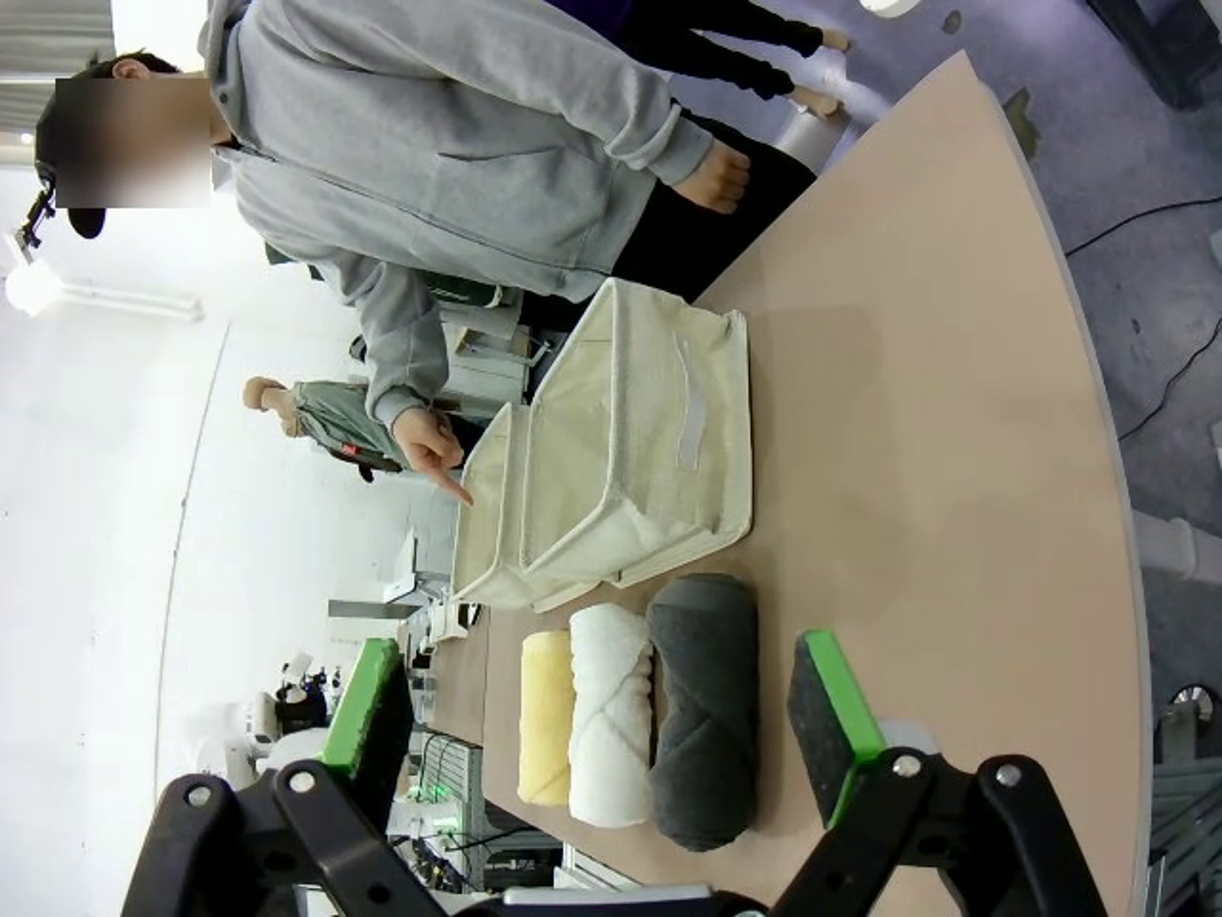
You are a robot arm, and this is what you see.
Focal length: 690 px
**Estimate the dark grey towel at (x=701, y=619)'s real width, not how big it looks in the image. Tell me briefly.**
Just about 6.7 centimeters.

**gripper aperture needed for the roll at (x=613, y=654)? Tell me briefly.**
Best guess: 7.5 centimeters.

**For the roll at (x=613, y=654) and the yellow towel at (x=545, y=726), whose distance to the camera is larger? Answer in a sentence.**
The yellow towel, it's more distant.

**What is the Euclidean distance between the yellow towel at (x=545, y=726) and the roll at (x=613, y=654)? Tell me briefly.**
21.2 centimeters or so.

